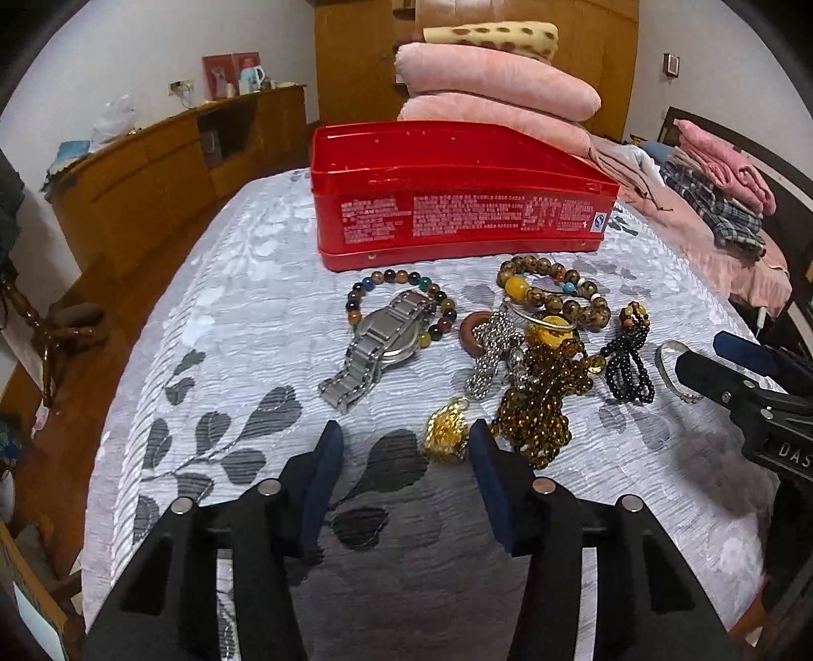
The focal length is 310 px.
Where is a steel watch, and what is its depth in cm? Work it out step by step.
Location: (381, 346)
Opposite edges: (320, 394), (432, 300)
Span in pixels = √((432 − 320)² + (394 − 300)²) = 146 px
Actual span ≈ 7.0 cm
Depth = focal length × actual span / span in pixels = 310 × 7.0 / 146 = 14.9 cm
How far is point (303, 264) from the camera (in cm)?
20.7
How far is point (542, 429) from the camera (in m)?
0.117
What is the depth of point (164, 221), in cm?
109.3
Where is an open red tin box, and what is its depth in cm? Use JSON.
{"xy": [458, 204], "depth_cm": 18.1}
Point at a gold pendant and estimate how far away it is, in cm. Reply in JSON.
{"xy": [447, 432], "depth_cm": 12.1}
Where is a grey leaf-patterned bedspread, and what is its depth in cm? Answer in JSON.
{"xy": [244, 316], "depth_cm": 17.1}
